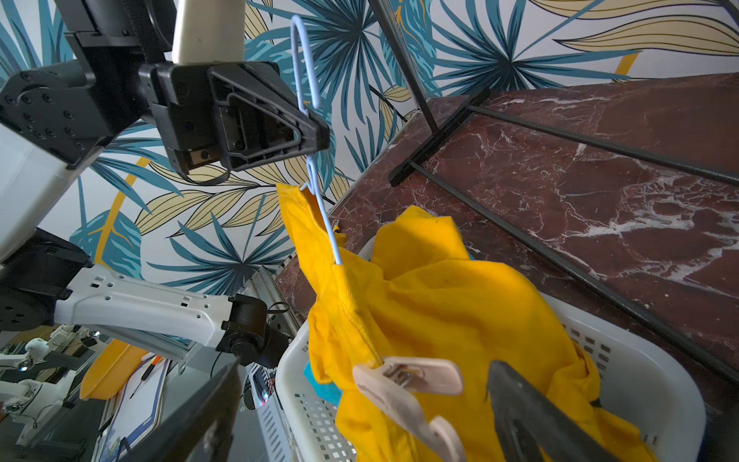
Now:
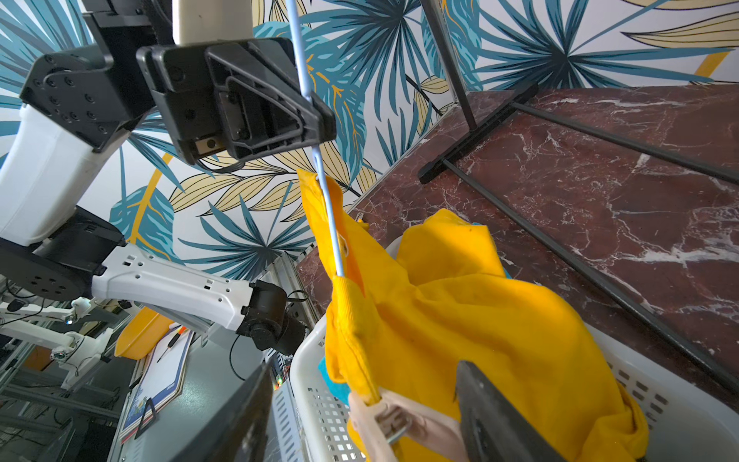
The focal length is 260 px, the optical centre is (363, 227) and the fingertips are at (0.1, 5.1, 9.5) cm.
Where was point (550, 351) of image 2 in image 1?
[512, 320]
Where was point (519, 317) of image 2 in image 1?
[483, 293]
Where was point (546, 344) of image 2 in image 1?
[508, 313]
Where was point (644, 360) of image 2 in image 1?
[595, 319]
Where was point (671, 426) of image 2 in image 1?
[616, 370]
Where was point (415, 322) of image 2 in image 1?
[391, 314]
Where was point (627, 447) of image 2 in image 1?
[580, 390]
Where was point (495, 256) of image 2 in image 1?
[460, 243]
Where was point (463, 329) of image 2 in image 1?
[436, 312]
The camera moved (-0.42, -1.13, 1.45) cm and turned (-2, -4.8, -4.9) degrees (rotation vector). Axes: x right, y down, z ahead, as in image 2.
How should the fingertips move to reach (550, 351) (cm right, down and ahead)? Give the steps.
Same point in image 1: (512, 320)
Lens distortion: small
Corrected for the turn = (512, 320) rotated by (2, 4.8, 4.9) degrees = (532, 328)
Disparity in y = 328 - 351 = -23 px
Pixels from centre = 328 - 227 = 101 px
Depth = (focal length * move down - pixels from centre * move ahead) / disparity = (260 * (-1.13) - 101 * 1.45) / (-23) = (-293.8 - 146.45) / (-23) = -440.25 / (-23) = 19.1 cm
Right of the camera ≈ 13.9 cm
Down from the camera ≈ 8.5 cm
From the fingertips = (right, down, depth) - fingertips = (13.9, 8.5, 19.1) - (0.1, 5.1, 9.5) = (13.8, 3.4, 9.6) cm
Would closing now pinch that exact spot? no
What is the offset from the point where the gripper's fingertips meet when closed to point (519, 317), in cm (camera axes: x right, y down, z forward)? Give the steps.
Same point in image 1: (483, 293)
Lens distortion: small, but non-square pixels can throw off triangulation
Estimated depth ≈ 21.7 cm
Right of the camera ≈ 13.1 cm
Down from the camera ≈ 7.0 cm
From the fingertips = (right, down, depth) - fingertips = (13.1, 7.0, 21.7) - (0.1, 5.1, 9.5) = (13.0, 1.9, 12.2) cm
Would closing now pinch that exact spot? no
